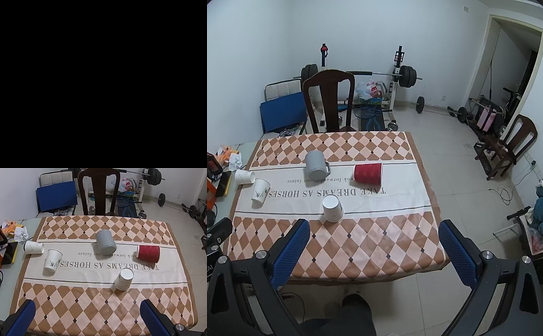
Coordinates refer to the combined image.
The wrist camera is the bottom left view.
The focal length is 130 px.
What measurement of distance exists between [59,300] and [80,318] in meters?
0.110

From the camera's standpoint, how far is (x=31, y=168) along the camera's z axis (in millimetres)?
913

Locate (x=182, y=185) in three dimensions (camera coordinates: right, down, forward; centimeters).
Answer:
(172.2, -143.7, 203.7)

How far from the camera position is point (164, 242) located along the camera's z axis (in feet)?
2.267

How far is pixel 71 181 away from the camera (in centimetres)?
119.1

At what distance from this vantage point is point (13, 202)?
30.01 inches

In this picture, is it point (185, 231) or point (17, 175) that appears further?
point (185, 231)

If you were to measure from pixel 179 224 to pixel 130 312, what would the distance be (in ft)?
7.219

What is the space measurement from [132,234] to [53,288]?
49.7cm

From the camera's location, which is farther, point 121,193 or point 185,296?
point 121,193

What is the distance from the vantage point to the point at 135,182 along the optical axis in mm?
2102

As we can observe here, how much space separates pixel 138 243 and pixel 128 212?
126.7cm

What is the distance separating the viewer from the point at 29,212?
1068 millimetres

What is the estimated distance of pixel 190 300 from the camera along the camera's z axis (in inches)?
19.13

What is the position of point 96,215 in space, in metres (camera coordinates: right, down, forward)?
(-0.063, -0.388, 1.298)

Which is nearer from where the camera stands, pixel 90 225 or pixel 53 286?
pixel 53 286

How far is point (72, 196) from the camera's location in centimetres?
127.4
